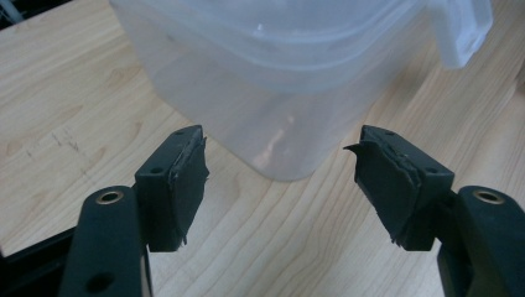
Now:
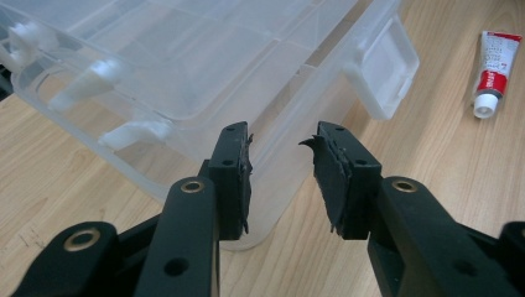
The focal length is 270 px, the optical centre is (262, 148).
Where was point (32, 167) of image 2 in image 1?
[68, 77]
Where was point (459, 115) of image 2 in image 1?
[512, 90]
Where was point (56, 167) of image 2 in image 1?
[93, 80]
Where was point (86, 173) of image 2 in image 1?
[123, 89]
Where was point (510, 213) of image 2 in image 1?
out of view
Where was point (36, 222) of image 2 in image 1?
[70, 125]
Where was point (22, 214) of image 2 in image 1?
[56, 116]
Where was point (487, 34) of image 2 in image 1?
out of view
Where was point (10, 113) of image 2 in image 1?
[48, 26]
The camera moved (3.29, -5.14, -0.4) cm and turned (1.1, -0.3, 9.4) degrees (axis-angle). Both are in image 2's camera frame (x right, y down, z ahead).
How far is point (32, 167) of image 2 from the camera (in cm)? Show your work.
In image 1: (68, 77)
Lens distortion: small
Without the rotation = (68, 77) rotated by (-1.1, 0.3, -9.4) degrees = (62, 115)
Parallax in y = 115 - 167 = -52 px
Pixels from centre = 115 - 148 = -33 px
Depth = (focal length · move down - pixels from centre · move ahead) / parallax = (270 · (-5.14) - (-33) · (-0.4)) / (-52) = (-1387.8 - 13.2) / (-52) = -1401 / (-52) = 26.9 cm
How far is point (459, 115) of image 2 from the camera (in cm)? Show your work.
In image 1: (512, 90)
Lens distortion: small
Without the rotation = (512, 90) rotated by (-1.1, 0.3, -9.4) degrees = (501, 55)
Parallax in y = 55 - 115 = -60 px
Pixels from centre = 55 - 148 = -93 px
Depth = (focal length · move down - pixels from centre · move ahead) / parallax = (270 · (-5.14) - (-93) · (-0.4)) / (-60) = (-1387.8 - 37.2) / (-60) = -1425 / (-60) = 23.8 cm
